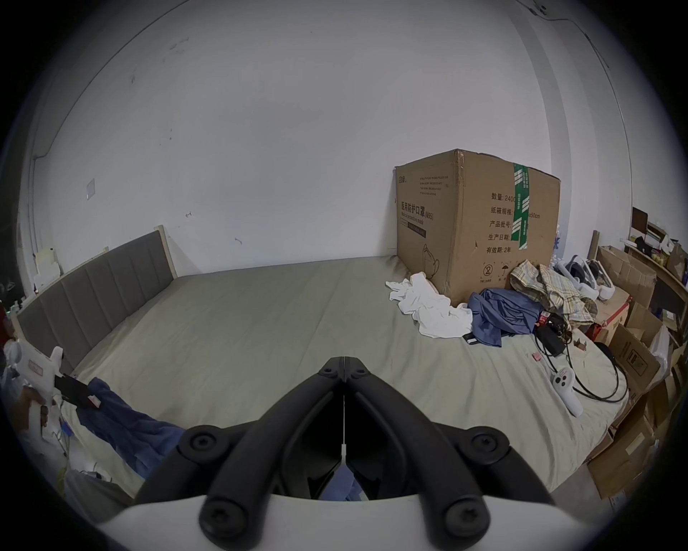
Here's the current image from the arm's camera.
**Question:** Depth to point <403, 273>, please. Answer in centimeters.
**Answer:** 90.8

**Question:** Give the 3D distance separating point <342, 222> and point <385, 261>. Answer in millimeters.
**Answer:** 315

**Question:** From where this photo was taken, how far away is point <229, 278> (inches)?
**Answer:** 39.6

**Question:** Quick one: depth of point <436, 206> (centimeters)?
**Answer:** 59.6

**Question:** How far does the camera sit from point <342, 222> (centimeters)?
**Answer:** 108.8

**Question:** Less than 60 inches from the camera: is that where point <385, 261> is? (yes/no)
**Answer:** yes

